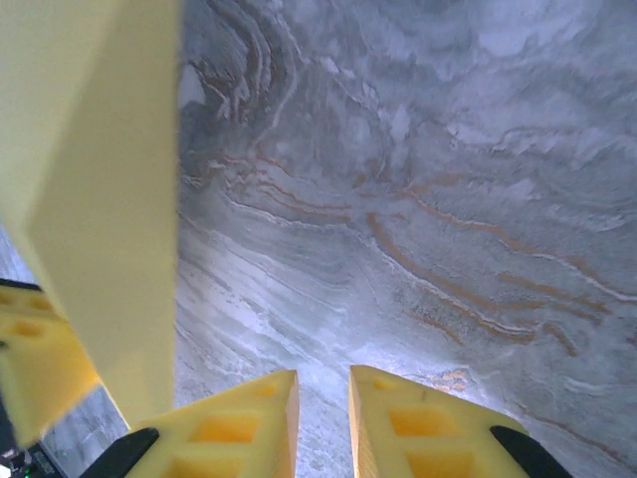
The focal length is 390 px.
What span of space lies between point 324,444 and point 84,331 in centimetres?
9.0

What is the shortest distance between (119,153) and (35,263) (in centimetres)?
3.9

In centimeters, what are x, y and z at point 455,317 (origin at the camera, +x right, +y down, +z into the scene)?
(3.5, 2.0, 10.1)

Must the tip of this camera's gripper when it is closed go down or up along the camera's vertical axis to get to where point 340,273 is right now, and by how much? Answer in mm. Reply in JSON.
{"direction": "up", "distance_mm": 25}

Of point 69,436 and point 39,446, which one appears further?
point 39,446

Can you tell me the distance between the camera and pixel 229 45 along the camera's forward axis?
0.485 ft

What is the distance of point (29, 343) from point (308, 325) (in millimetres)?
89

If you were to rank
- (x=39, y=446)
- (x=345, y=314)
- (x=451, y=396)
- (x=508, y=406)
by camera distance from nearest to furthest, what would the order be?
(x=451, y=396), (x=508, y=406), (x=345, y=314), (x=39, y=446)

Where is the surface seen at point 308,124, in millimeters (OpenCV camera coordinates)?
(-4, -37, 127)

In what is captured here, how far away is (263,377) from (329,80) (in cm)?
8.8

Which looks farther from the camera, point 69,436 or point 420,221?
point 69,436

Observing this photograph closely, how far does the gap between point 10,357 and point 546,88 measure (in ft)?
0.52

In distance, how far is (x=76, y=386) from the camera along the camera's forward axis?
0.13m

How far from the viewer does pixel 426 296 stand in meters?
0.11

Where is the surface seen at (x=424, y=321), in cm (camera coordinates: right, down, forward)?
(2.9, 2.3, 10.7)

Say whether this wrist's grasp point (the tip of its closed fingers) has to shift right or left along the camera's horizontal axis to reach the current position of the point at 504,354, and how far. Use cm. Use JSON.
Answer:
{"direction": "right", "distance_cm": 4.4}

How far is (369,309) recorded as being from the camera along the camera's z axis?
0.12 metres

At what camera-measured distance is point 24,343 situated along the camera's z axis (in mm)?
121

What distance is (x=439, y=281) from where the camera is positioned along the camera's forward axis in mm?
103

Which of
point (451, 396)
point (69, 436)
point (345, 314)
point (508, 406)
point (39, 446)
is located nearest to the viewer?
point (451, 396)

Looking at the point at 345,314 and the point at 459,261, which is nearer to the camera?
the point at 459,261

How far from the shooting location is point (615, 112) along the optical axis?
0.08m

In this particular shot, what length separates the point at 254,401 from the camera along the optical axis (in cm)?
7.4

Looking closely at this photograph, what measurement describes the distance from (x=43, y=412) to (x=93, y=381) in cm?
1.7

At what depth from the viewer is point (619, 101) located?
0.249 feet

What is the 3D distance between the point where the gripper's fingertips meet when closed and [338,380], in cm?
3.8

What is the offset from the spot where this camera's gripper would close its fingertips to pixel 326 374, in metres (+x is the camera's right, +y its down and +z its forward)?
(0.001, 0.011, 0.039)
